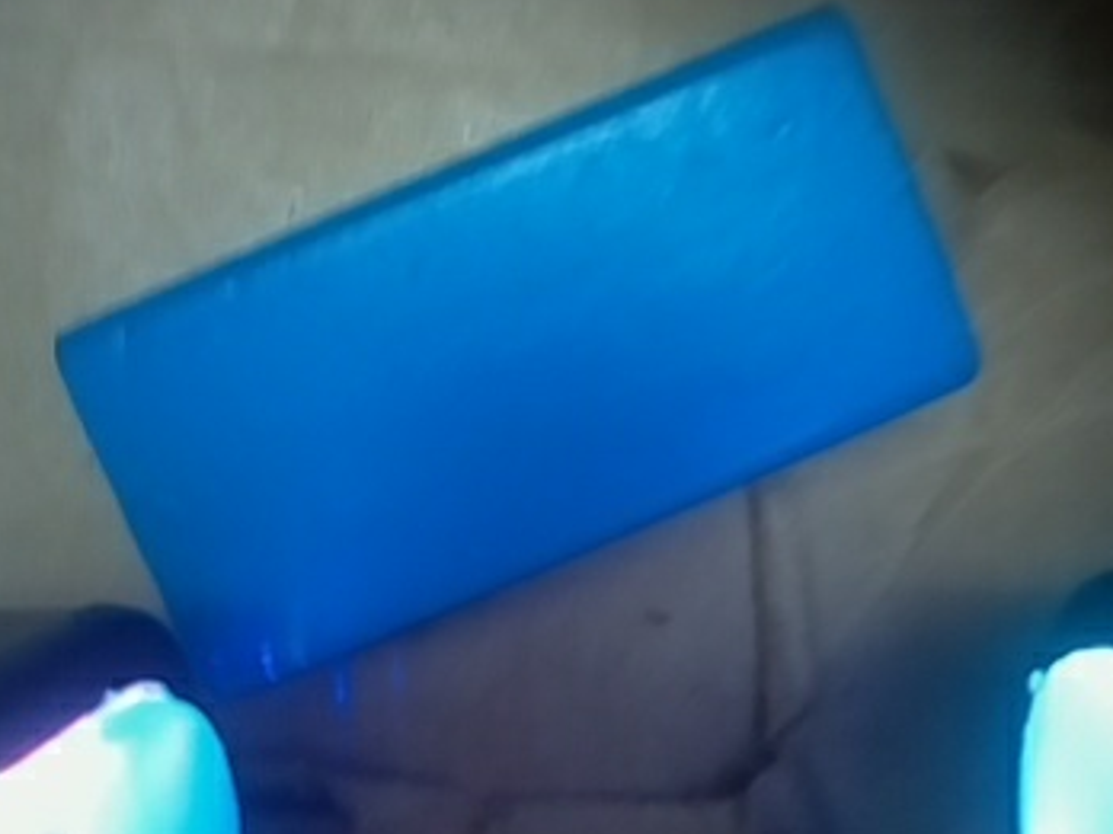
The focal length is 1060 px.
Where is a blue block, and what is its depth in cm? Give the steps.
Location: (612, 317)
Edge pixels: (132, 522), (915, 189)
Size in pixels = √((915 - 132)² + (522 - 189)²) = 851 px
Actual size ≈ 6.1 cm
Depth = focal length × actual size / size in pixels = 1060 × 6.1 / 851 = 7.6 cm
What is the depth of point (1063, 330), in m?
0.098
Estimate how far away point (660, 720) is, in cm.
9.4
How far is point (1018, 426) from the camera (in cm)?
9.8
